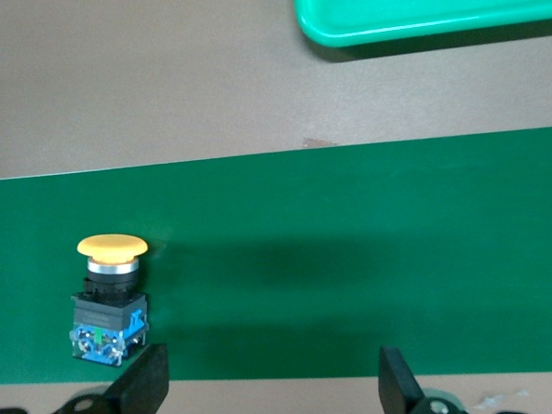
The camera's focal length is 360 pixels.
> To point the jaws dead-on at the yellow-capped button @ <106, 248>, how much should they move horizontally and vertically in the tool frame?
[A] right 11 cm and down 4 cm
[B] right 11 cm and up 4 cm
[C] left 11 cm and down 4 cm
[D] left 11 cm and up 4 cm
D
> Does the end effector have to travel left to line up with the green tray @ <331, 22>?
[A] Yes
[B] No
B
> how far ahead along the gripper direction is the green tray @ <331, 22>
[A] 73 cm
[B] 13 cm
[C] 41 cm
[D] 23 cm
B
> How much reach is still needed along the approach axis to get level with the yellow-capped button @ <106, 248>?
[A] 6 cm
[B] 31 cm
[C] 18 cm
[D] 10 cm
A
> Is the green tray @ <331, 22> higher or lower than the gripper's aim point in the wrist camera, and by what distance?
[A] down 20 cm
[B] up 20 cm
B
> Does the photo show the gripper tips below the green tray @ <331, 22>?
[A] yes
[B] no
A
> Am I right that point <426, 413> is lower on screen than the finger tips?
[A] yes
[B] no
A
